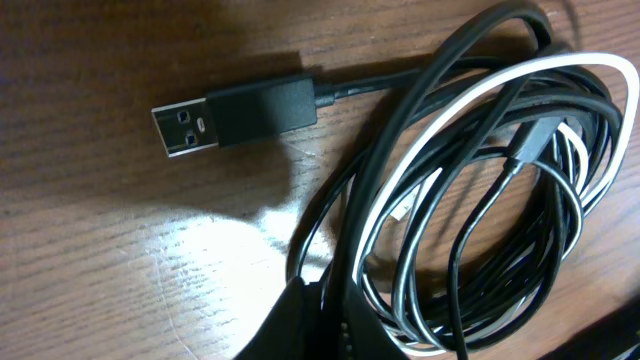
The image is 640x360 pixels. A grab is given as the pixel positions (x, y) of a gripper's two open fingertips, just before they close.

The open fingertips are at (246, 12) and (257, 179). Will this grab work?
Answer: Yes

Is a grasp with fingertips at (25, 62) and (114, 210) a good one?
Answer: No

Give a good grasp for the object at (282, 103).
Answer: [[234, 30], [264, 168]]

